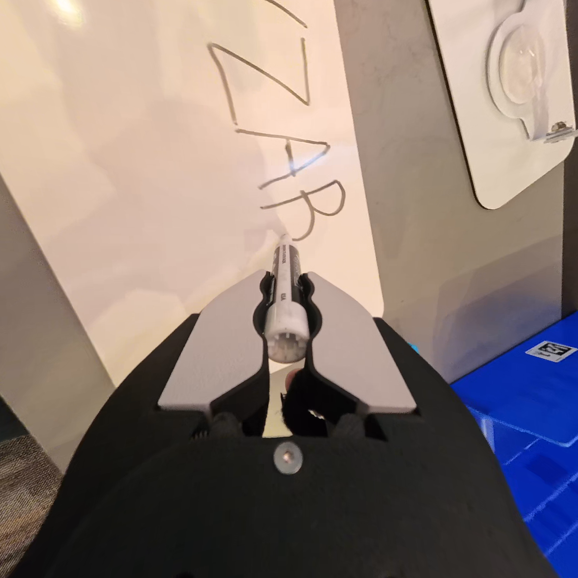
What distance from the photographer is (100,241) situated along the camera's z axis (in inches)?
5.98

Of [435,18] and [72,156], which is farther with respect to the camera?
[435,18]

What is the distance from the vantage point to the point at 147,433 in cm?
5.7

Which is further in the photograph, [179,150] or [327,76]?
[327,76]

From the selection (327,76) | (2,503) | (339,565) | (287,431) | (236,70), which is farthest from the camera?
(2,503)

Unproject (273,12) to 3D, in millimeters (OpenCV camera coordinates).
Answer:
(-10, -186, 163)

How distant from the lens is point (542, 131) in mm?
258

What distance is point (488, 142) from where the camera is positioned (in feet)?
0.80

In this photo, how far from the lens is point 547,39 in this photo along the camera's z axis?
0.24 m

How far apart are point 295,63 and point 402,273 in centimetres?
19.1

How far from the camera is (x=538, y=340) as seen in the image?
1.033ft

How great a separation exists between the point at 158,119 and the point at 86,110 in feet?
0.12

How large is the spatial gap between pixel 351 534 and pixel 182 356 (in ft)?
0.20

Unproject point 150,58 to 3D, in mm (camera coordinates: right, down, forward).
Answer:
(-83, -138, 145)

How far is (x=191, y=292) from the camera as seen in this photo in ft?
0.57

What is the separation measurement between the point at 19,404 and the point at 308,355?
0.20m

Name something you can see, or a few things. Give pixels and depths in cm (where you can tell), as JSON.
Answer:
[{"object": "clear suction mount", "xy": [525, 72]}, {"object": "blue bin", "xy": [516, 406], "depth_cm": 23.2}, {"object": "white-and-black marker", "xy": [286, 300], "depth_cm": 10.0}, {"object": "whiteboard", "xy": [125, 156], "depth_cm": 14.9}]

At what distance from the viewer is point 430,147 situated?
22.4 cm
